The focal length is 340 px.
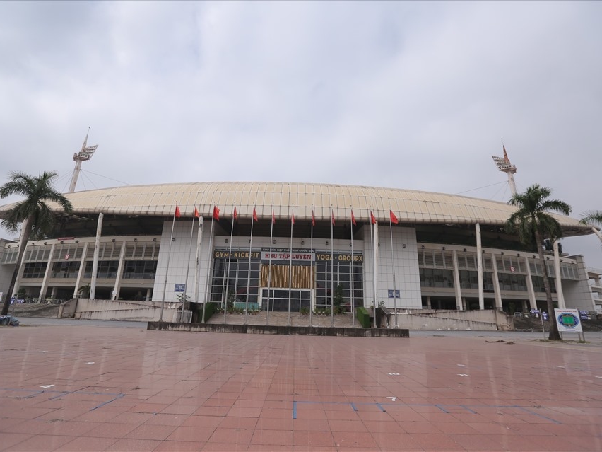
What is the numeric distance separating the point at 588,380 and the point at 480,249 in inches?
1322

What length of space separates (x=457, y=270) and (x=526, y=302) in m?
18.5

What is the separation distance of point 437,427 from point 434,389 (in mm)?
2393

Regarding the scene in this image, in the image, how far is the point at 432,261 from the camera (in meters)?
41.7

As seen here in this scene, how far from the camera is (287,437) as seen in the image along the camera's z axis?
361 centimetres

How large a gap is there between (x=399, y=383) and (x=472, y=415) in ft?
7.55

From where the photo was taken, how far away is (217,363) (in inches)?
334

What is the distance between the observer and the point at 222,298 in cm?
3676

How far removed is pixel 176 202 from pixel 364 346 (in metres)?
29.4

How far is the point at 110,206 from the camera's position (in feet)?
126

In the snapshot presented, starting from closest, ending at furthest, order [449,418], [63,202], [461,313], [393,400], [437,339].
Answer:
1. [449,418]
2. [393,400]
3. [437,339]
4. [63,202]
5. [461,313]

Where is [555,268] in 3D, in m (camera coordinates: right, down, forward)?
(33.13, 5.55, 44.41)

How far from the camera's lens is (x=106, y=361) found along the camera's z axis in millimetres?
7658

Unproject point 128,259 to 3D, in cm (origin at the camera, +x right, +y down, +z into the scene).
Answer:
(-2170, 427, 4196)

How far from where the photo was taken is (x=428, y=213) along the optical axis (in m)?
38.2

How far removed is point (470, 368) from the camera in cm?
902

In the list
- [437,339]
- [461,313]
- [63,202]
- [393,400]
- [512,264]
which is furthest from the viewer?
[512,264]

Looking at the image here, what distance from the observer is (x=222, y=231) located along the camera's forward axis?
4119 centimetres

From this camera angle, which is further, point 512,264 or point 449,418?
point 512,264

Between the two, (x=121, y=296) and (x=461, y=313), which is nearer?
(x=461, y=313)

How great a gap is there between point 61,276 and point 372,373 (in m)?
50.5

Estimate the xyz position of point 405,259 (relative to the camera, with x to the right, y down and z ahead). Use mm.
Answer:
(11779, 3860, 38315)
